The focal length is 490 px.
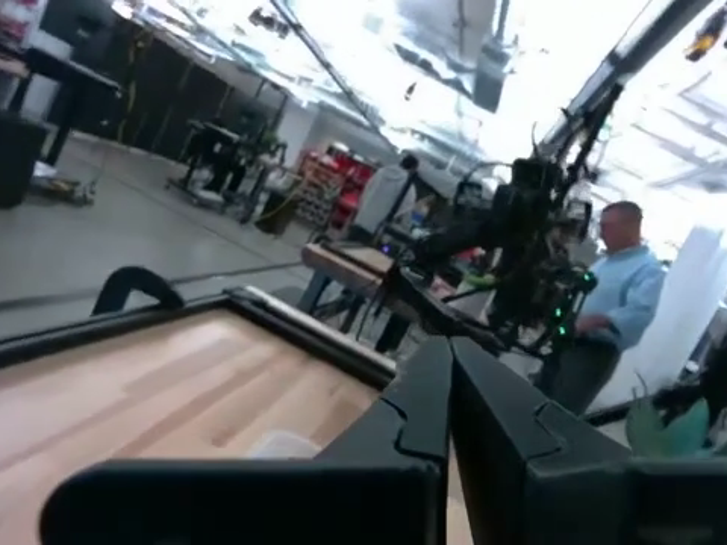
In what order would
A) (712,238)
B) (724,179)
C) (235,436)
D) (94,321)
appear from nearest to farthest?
(235,436)
(94,321)
(712,238)
(724,179)

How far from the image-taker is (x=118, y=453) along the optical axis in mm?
404

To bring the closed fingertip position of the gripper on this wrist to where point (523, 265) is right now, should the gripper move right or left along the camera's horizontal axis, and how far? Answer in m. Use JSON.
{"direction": "right", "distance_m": 0.189}

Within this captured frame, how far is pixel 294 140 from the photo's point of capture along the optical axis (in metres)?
5.063

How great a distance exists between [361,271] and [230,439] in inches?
45.65

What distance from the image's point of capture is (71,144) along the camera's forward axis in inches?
197.98

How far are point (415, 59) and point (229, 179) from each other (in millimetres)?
2190

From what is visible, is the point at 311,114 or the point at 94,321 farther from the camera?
the point at 311,114

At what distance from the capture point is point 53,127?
420.0 centimetres

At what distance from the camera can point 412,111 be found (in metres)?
4.809

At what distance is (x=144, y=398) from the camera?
487mm

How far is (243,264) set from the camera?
4304 millimetres

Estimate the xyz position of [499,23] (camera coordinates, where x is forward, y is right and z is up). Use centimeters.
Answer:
(382.6, 108.7, 199.2)

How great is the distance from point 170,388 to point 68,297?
7.710 ft

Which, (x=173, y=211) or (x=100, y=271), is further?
(x=173, y=211)

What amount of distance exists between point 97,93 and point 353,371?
4.661 m

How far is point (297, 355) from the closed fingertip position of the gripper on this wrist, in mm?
670

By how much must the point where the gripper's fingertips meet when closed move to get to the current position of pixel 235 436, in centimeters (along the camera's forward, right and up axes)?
(38.2, -14.4, -14.0)

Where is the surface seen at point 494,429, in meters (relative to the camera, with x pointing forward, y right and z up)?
(0.068, 0.019, -0.022)

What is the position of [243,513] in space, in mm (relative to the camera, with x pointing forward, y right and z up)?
(36, -9, -18)

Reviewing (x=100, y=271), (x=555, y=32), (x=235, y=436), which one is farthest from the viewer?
(x=555, y=32)

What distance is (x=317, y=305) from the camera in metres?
1.884

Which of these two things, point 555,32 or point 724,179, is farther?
point 724,179

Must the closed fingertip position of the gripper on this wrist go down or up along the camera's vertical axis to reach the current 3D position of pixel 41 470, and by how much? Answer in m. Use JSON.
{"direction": "down", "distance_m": 0.117}

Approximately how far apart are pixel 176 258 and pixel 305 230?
1.438m

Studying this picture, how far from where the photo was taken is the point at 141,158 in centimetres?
520.0

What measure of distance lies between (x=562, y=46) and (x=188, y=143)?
3.632m
